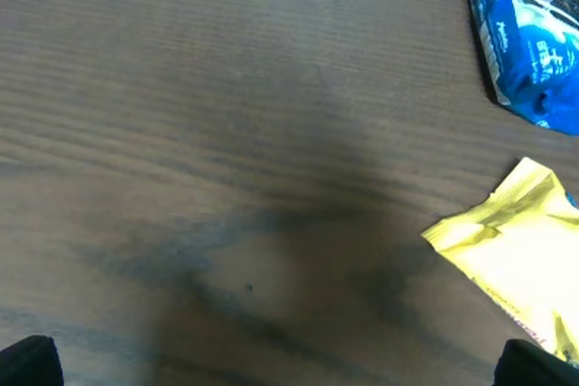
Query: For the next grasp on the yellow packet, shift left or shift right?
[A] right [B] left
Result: A
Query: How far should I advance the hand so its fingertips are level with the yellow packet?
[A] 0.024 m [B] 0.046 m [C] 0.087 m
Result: C
